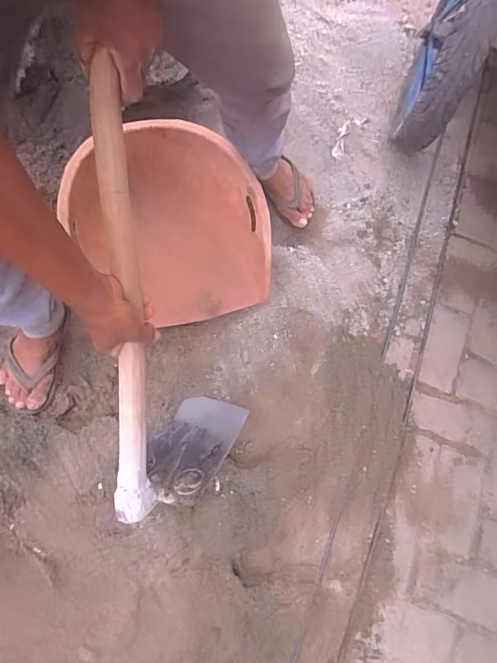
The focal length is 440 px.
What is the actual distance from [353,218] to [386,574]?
79.0 centimetres

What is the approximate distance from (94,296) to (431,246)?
902 mm

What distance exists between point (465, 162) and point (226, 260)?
743 mm

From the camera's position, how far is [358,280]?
41.72 inches

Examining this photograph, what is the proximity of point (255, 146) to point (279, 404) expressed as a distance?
0.52 metres

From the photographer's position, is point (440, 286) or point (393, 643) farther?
point (440, 286)

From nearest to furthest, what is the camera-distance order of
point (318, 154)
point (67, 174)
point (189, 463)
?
point (189, 463)
point (67, 174)
point (318, 154)

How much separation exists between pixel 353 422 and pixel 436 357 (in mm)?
260

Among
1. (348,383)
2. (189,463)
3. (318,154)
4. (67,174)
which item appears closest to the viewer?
(189,463)

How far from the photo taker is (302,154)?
1050 millimetres

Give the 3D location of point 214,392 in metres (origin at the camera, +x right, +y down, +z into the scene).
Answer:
(-0.068, 0.122, 0.879)

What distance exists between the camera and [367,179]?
1137 millimetres

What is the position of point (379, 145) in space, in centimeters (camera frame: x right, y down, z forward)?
(35.1, -49.9, 117.5)

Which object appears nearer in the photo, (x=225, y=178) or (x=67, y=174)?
(x=67, y=174)

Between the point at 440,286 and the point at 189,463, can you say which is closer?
the point at 189,463

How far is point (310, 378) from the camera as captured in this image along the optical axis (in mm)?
960

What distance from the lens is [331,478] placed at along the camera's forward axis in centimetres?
88.8

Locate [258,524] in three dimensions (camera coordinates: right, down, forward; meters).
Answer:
(0.019, 0.375, 0.852)

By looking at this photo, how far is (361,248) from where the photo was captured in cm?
109.0

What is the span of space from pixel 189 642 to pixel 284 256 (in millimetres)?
791

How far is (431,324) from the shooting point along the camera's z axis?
3.393 ft

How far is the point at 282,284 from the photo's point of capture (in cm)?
100.4

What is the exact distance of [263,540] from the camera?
85.1 centimetres
